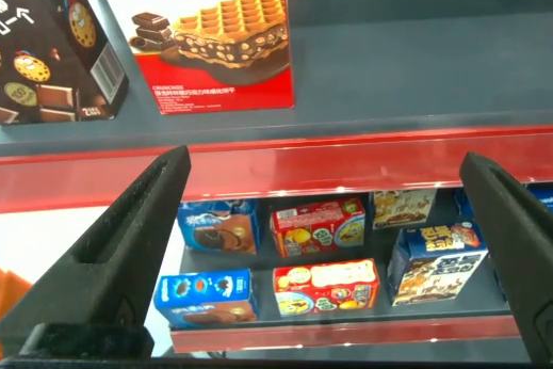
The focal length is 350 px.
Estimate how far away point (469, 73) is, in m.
0.262
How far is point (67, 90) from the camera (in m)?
0.217
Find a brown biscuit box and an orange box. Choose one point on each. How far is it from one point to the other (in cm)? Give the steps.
Brown biscuit box: pixel (39, 74), depth ≈ 20.8 cm
Orange box: pixel (322, 288), depth ≈ 48.2 cm
Gap across the image ≈ 28.7 cm
Depth gap = 48.2 - 20.8 = 27.4 cm
Distance = sqrt(gap across the image^2 + depth gap^2) = sqrt(28.7^2 + 27.4^2) = 39.7 cm
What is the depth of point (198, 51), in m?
0.200
